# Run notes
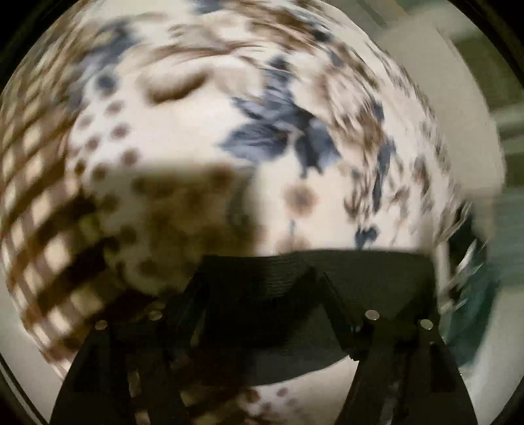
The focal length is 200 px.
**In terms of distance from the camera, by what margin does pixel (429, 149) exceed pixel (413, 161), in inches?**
4.4

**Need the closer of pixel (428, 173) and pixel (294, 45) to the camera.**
pixel (294, 45)

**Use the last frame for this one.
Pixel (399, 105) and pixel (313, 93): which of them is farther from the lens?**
pixel (399, 105)

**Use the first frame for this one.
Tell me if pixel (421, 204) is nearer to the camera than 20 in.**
yes

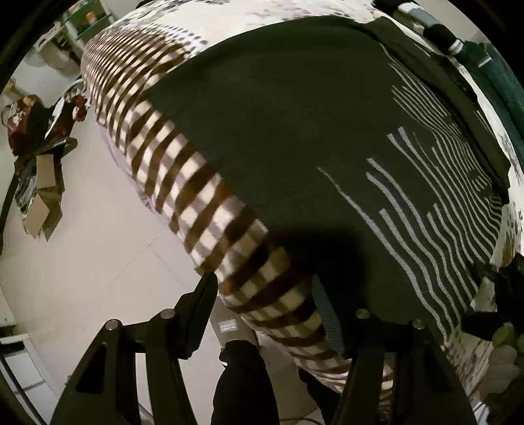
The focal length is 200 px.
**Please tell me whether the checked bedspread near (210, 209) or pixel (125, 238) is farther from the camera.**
pixel (125, 238)

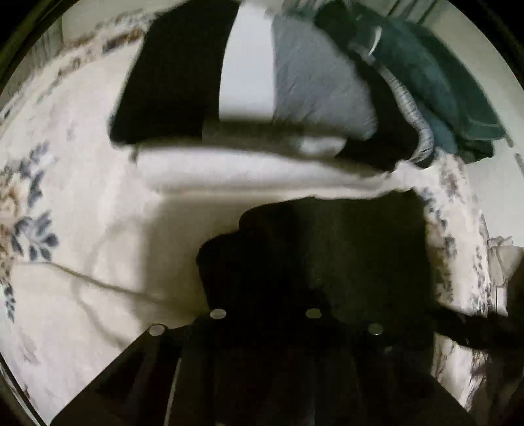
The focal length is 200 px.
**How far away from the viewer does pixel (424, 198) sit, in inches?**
11.3

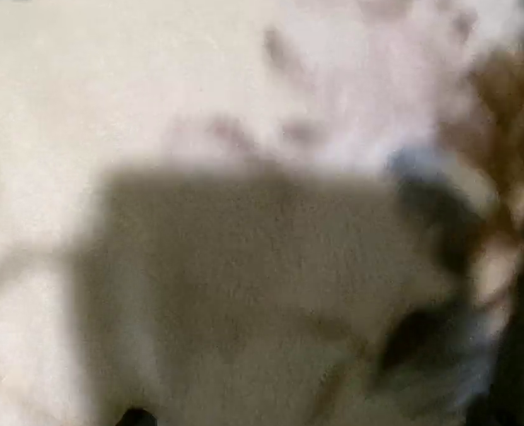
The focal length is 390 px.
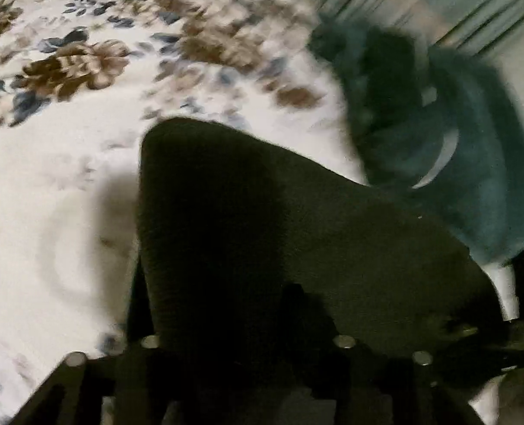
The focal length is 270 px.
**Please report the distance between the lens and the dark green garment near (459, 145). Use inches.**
13.2

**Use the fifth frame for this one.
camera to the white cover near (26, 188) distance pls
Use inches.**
6.7

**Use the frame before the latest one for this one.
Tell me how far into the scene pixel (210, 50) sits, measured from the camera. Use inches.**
4.5

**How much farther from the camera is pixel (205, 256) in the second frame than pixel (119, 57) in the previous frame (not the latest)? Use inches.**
4.3

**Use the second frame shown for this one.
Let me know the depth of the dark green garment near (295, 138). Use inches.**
7.7

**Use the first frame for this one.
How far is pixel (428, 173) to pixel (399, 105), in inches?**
6.7

